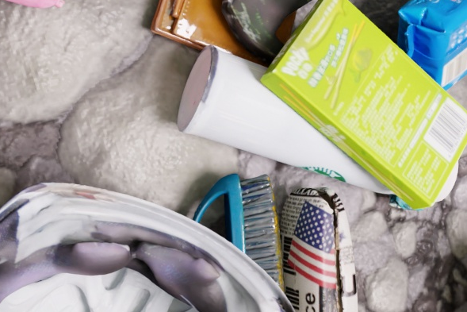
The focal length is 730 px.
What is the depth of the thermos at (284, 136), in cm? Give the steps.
Opposite edges: (178, 125), (392, 192)
Real size parallel to the image plane ≈ 17.5 cm
Size in pixels = √((392 - 178)² + (192 - 125)²) = 224 px
Depth = focal length · real size / size in pixels = 730 · 17.5 / 224 = 57.0 cm
